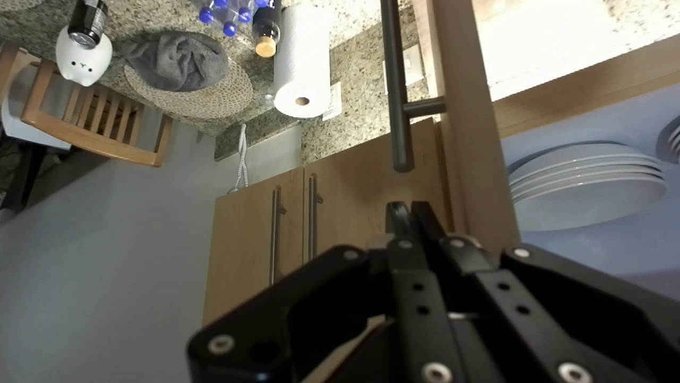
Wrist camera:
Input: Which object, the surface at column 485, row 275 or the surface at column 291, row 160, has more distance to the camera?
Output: the surface at column 291, row 160
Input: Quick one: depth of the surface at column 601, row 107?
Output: 50 centimeters
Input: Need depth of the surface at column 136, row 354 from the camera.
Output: 151 centimeters
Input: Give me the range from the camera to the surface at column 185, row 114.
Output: 136 centimeters
